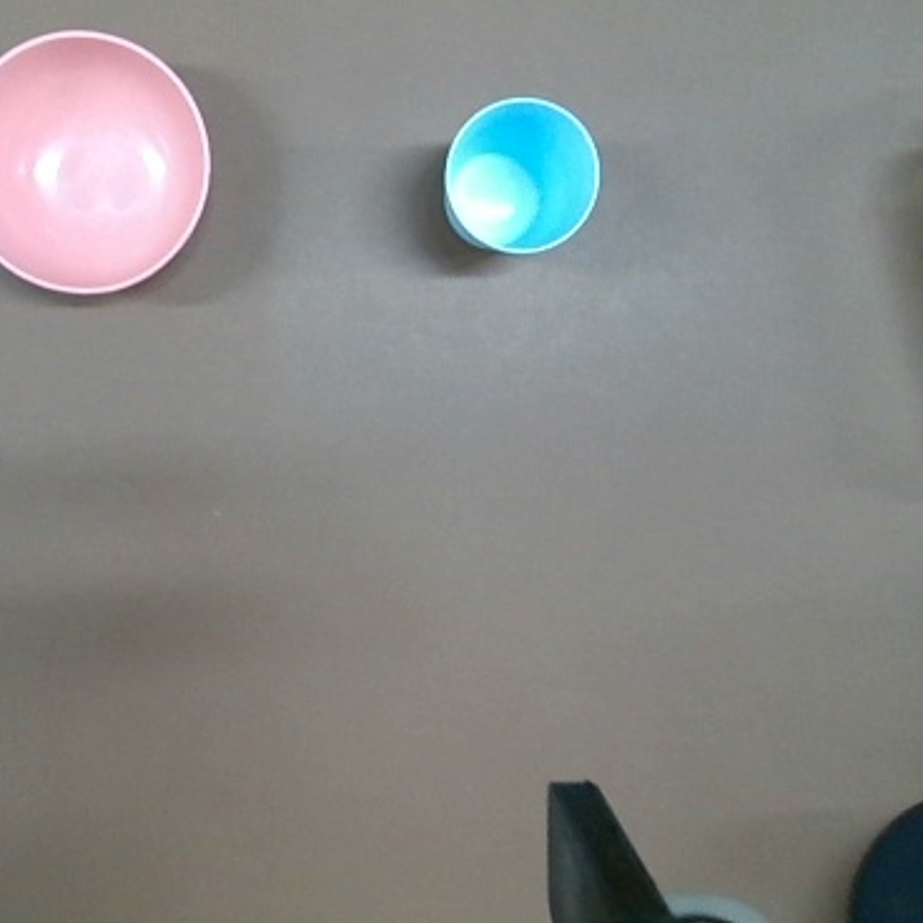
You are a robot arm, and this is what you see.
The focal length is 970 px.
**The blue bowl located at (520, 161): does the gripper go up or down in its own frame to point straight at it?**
up

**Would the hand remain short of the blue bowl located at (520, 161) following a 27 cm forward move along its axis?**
yes

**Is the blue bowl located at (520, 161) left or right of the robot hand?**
right

